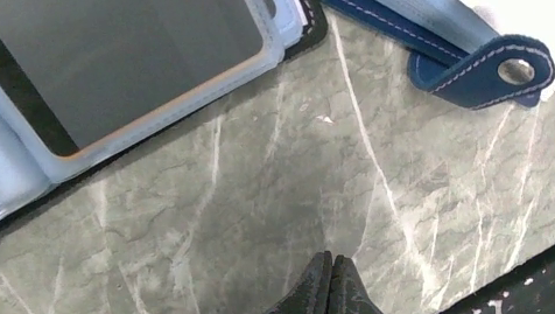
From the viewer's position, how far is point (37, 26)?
112 mm

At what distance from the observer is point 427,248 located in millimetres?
181

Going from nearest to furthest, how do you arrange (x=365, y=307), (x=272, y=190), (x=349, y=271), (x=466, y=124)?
(x=365, y=307) → (x=349, y=271) → (x=272, y=190) → (x=466, y=124)

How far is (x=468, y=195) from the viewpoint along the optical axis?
0.19 m

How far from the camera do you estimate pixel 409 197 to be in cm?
17.4

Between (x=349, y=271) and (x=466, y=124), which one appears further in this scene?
(x=466, y=124)

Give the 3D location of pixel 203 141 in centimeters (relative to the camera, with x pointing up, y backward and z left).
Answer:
(0.4, -14.2, 1.9)

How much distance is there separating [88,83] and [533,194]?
17.3cm

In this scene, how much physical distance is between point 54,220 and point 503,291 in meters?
0.17

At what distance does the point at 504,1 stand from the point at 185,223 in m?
0.12

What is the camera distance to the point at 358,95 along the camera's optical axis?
0.523ft

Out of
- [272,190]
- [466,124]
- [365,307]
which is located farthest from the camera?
[466,124]

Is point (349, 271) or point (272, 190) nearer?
point (349, 271)

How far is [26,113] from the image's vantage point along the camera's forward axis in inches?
4.48

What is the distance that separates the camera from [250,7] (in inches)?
4.97

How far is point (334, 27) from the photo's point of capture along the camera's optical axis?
15.2 cm

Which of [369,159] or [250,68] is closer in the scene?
[250,68]

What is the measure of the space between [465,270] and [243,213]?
0.10 metres

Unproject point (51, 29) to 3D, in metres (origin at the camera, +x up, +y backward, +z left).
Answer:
(0.025, -0.112, 0.045)

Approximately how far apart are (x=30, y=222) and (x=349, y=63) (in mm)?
96

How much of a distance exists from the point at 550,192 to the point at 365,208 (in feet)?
0.32

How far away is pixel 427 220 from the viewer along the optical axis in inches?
7.05

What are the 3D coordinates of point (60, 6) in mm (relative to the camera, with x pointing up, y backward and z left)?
(30, -112, 43)
